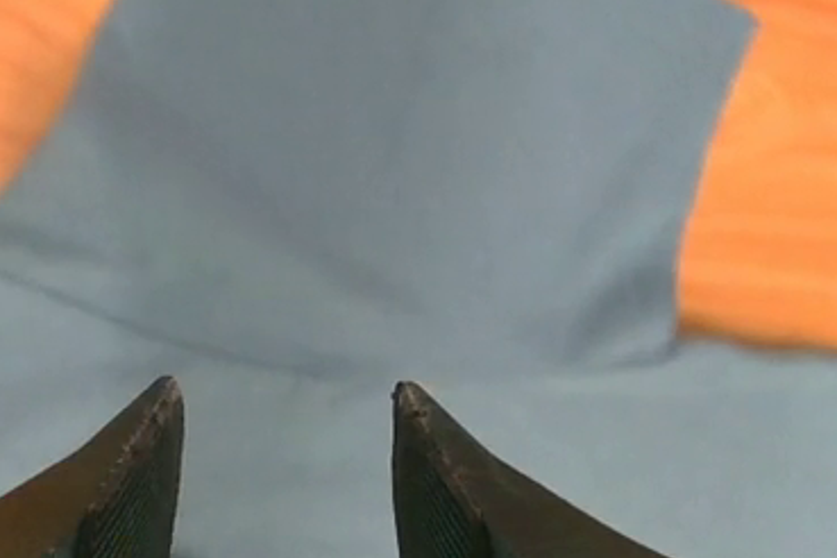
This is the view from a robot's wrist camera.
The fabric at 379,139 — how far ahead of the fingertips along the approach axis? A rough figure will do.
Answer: 14 cm or so.
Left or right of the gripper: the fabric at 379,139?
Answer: Right!
